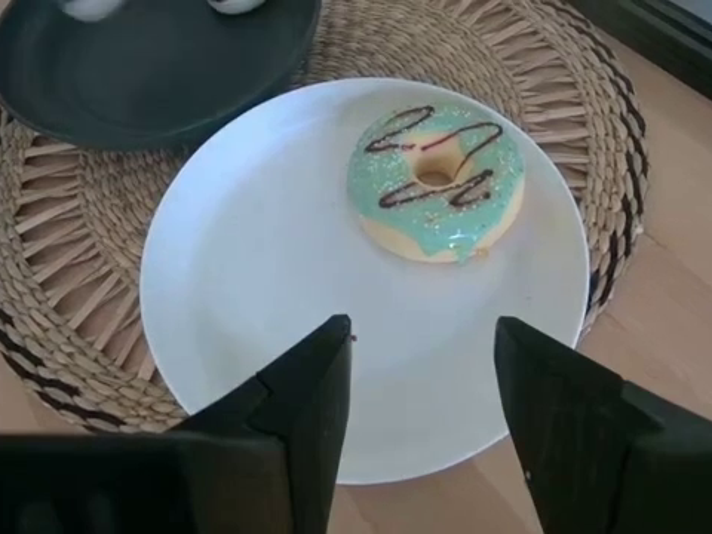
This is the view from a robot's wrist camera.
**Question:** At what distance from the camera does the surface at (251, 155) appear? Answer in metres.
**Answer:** Roughly 0.254 metres from the viewpoint.

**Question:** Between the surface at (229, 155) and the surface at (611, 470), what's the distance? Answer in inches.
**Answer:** That's roughly 8.9 inches.

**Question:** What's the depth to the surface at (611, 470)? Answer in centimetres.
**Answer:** 6.3 centimetres.

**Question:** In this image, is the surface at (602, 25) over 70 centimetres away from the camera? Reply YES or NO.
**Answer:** NO

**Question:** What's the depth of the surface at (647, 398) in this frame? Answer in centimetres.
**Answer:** Estimated at 6.8 centimetres.

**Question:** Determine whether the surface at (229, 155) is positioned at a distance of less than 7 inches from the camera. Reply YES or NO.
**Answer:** NO

